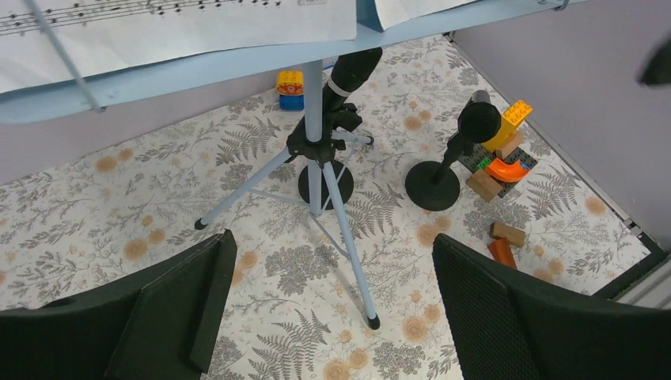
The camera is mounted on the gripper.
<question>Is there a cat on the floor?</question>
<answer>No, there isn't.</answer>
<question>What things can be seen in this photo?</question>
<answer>A music stand with paper sheets, two black round-based stands, colourful blocks, a patterned floor and dark gripper fingers.</answer>
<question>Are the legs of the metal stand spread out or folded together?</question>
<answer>The legs are spread out.</answer>
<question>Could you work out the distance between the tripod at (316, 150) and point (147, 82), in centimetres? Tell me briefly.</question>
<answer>23.6 centimetres or so.</answer>
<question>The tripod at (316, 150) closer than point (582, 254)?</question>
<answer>Yes.</answer>
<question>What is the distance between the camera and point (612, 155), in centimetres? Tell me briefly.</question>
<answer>71.8 centimetres or so.</answer>
